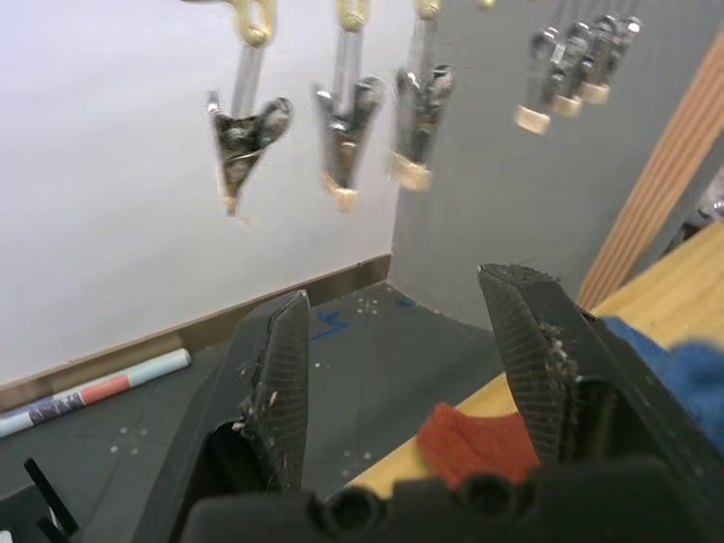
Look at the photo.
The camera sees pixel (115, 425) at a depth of 88.9 cm.
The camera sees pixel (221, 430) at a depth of 6.2 cm.
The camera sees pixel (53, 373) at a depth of 91.2 cm.
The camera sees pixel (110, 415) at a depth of 90.3 cm.
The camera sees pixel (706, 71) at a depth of 42.7 cm.
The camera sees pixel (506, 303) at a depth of 8.6 cm.
